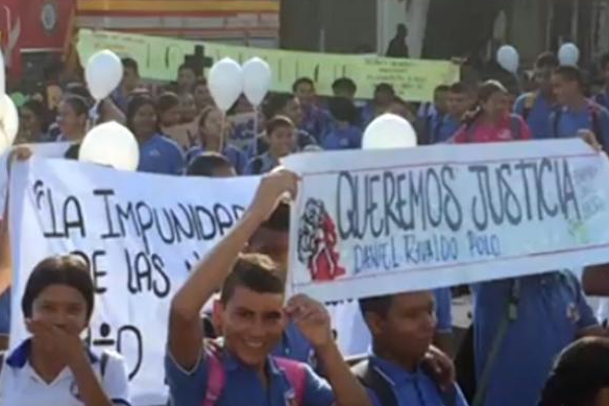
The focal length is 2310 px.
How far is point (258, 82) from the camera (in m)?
17.12
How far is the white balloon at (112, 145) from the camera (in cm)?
988.3
